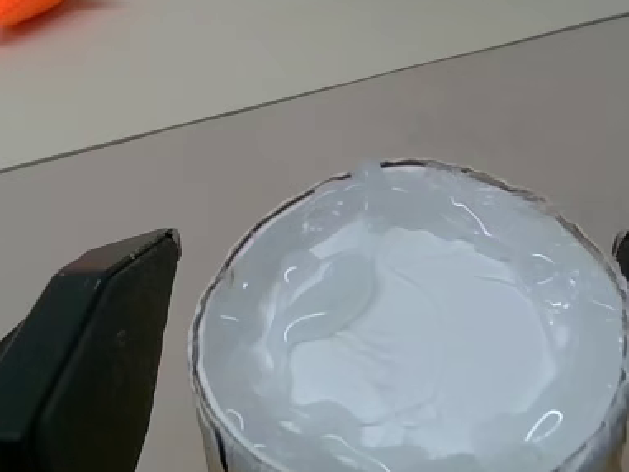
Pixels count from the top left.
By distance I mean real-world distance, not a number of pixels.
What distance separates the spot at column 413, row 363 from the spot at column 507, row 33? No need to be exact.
25 centimeters
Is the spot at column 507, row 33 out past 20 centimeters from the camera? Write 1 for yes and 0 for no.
1
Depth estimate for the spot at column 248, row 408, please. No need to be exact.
7 centimeters
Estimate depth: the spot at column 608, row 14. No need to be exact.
29 centimeters
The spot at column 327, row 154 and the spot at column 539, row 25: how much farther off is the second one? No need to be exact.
6 centimeters
